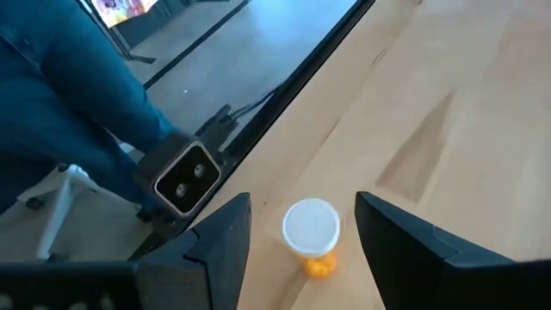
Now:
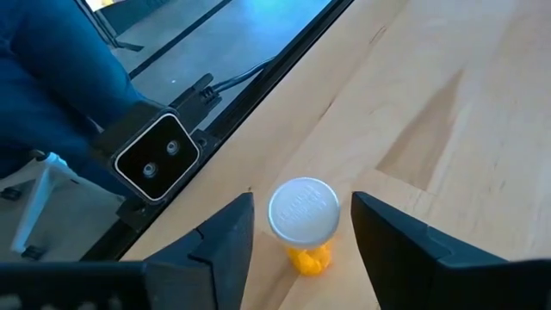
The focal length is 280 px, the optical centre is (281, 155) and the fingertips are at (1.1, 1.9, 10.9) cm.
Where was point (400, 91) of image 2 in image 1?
[397, 113]
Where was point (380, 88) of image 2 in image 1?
[380, 110]
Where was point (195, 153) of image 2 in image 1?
[217, 174]
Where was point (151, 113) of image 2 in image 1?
[182, 142]
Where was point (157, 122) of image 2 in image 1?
[187, 151]
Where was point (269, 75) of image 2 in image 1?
[280, 98]
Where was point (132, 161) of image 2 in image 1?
[167, 183]
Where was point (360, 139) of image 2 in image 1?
[361, 157]
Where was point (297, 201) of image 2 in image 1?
[306, 218]
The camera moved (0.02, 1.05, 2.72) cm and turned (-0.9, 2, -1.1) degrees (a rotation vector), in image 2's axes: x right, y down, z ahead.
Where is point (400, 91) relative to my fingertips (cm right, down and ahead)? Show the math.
Same point in image 1: (397, 113)
Lens distortion: small
Without the rotation = (397, 113) rotated by (0.9, -2, 1.1) degrees = (387, 111)
Disparity in y = 111 - 91 = 20 px
Pixels from centre = 111 - 155 = -44 px
Depth = (focal length · move down - pixels from centre · move ahead) / disparity = (280 · 1.05 - (-44) · 2.72) / 20 = (294 - (-119.68)) / 20 = 413.68 / 20 = 20.7 cm
Right of the camera = (x - centre x) · depth / focal length = (400 - 281) · 20.7 / 280 = 8.8 cm
Down from the camera = (y - centre y) · depth / focal length = (91 - 155) · 20.7 / 280 = -4.7 cm
Offset = (right, down, depth) - fingertips = (8.8, -4.7, 20.7) - (1.1, 1.9, 10.9) = (7.7, -6.6, 9.8) cm
Between the fingers? no
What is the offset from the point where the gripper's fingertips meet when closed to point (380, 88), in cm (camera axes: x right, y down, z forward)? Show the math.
Same point in image 1: (380, 110)
Lens distortion: small
Without the rotation = (380, 110) rotated by (0.9, -2, 1.1) degrees = (370, 108)
Disparity in y = 108 - 88 = 20 px
Pixels from centre = 108 - 155 = -47 px
Depth = (focal length · move down - pixels from centre · move ahead) / disparity = (280 · 1.05 - (-47) · 2.72) / 20 = (294 - (-127.84)) / 20 = 421.84 / 20 = 21.1 cm
Right of the camera = (x - centre x) · depth / focal length = (380 - 281) · 21.1 / 280 = 7.5 cm
Down from the camera = (y - centre y) · depth / focal length = (88 - 155) · 21.1 / 280 = -5.0 cm
Offset = (right, down, depth) - fingertips = (7.5, -5.0, 21.1) - (1.1, 1.9, 10.9) = (6.4, -6.9, 10.2) cm
Between the fingers? no
